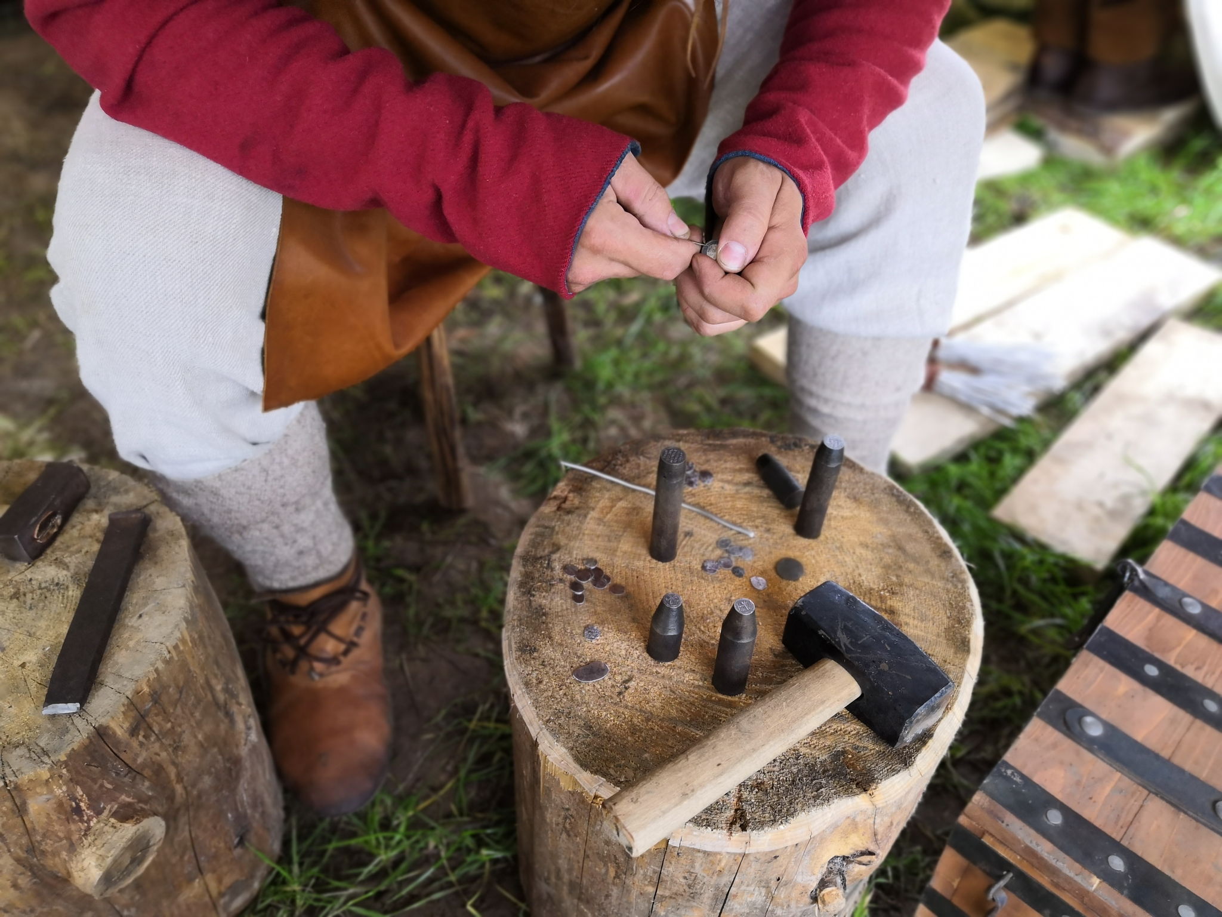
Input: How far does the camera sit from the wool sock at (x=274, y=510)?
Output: 1059 mm
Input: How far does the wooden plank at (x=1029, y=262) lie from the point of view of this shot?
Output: 1837 mm
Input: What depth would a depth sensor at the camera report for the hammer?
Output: 853 mm
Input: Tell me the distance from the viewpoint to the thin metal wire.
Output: 1018 mm
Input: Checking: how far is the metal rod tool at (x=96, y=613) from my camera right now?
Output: 907 mm
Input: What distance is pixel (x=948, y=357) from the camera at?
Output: 1620 mm
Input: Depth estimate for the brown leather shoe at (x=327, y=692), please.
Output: 1174 mm
